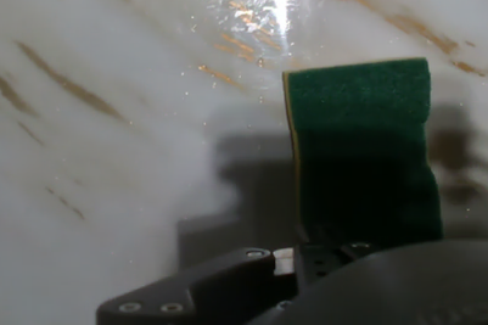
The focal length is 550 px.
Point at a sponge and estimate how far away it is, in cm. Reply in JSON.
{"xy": [358, 105], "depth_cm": 26.2}
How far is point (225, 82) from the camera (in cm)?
31.1
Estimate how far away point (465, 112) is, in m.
0.31
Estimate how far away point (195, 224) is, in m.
0.32
